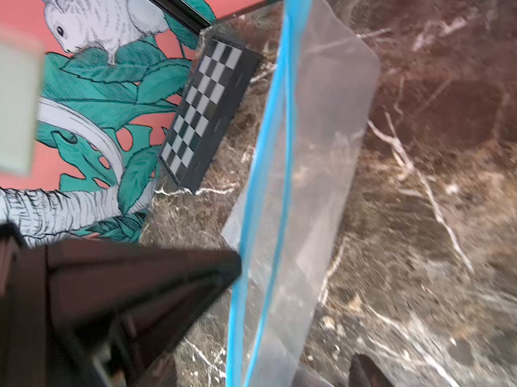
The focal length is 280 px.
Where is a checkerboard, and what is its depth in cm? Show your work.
Location: (216, 86)
Endpoints: (171, 176), (237, 43)
Apparent size = √((237 - 171)² + (176 - 43)²) = 148 px
True size ≈ 23.4 cm
Distance from the camera = focal length × true size / apparent size = 280 × 23.4 / 148 = 44.3 cm
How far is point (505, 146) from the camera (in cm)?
21.4
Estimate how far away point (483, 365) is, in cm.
20.0
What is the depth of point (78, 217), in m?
0.599
